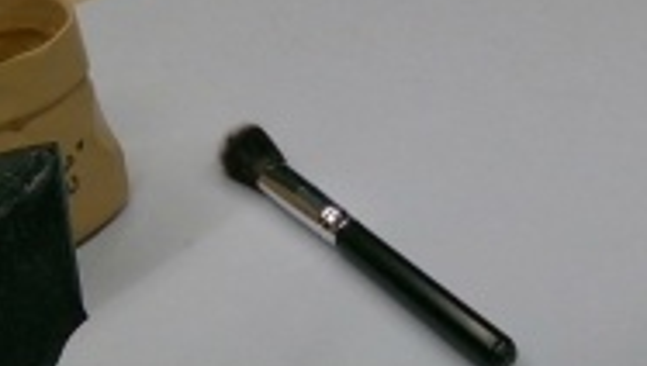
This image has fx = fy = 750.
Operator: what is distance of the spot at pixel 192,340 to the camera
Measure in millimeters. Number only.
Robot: 235
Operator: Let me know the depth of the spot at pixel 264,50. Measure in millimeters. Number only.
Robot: 382
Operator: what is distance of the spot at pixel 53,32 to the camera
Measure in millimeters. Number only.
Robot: 275
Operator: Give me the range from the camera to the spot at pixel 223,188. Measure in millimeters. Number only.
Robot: 294
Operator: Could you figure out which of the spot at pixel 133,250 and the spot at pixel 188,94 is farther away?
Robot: spot at pixel 188,94
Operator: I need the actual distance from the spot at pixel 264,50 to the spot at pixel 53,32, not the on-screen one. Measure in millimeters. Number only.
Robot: 126
